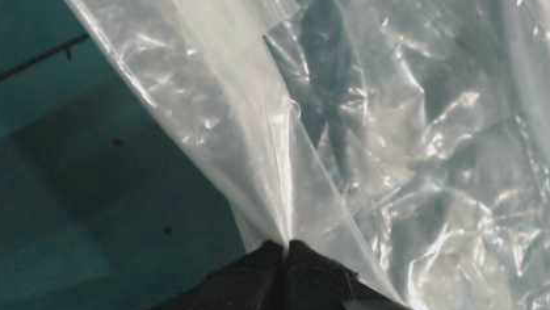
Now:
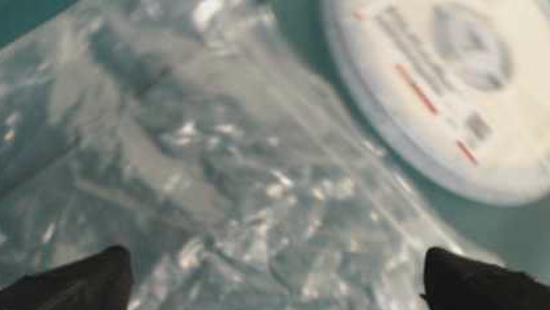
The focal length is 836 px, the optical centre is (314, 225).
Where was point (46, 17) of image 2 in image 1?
out of view
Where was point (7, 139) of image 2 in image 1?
out of view
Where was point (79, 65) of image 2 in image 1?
out of view
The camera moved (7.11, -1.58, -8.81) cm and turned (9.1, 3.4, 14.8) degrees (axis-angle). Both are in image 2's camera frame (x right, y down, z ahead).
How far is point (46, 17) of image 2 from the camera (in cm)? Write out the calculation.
Match in image 1: out of view, so can't triangulate
Depth: about 30.2 cm
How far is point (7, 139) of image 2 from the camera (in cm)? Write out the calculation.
Match in image 1: out of view, so can't triangulate
Depth: about 27.5 cm
